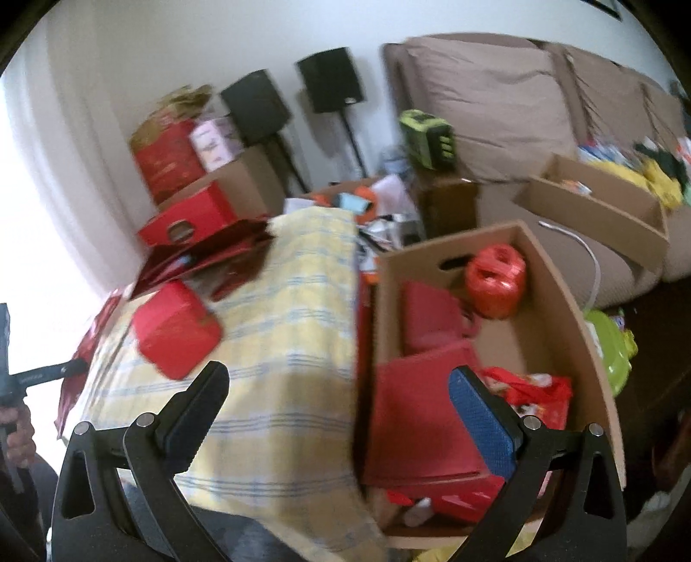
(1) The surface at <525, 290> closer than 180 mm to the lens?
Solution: No.
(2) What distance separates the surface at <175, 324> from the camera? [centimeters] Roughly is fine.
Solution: Roughly 19 cm.
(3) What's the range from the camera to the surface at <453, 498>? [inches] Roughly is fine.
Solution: Estimated at 8 in.
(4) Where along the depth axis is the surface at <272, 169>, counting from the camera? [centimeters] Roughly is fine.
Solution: The depth is 90 cm.
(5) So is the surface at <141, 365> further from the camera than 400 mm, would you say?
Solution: No.
